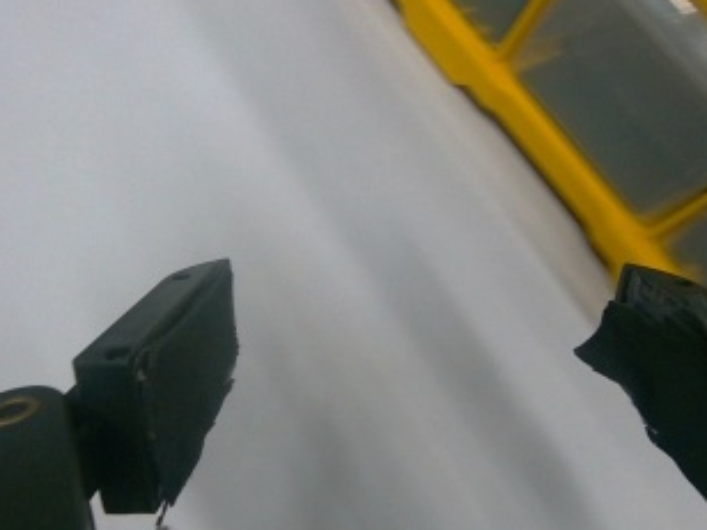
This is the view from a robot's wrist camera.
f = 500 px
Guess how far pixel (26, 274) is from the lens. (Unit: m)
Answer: 0.177 m
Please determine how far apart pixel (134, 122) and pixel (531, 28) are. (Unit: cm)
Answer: 19.4 cm
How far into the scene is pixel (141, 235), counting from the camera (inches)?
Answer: 7.7 in
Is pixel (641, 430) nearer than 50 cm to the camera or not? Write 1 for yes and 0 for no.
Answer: 1
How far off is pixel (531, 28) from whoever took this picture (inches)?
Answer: 9.6 in
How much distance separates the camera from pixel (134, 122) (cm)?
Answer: 21.6 cm
